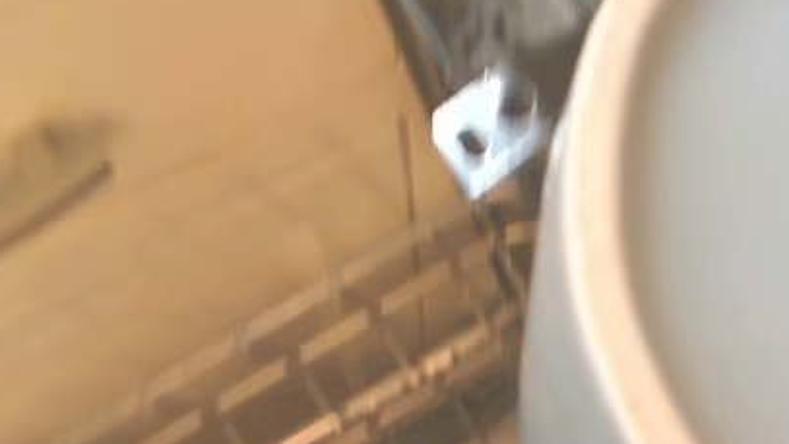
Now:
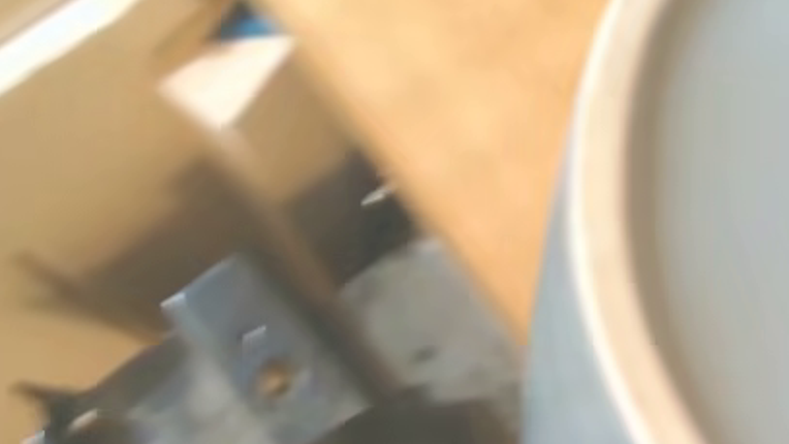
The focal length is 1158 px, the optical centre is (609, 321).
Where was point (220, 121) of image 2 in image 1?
out of view
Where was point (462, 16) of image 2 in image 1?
out of view
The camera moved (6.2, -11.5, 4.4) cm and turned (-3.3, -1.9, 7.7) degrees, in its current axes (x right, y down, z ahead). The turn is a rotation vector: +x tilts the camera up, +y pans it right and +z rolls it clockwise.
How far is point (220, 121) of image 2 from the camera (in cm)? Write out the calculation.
Match in image 1: out of view, so can't triangulate
Depth by eye ≈ 21.7 cm
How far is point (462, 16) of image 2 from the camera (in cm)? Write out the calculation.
Match in image 1: out of view, so can't triangulate
Depth by eye ≈ 17.6 cm
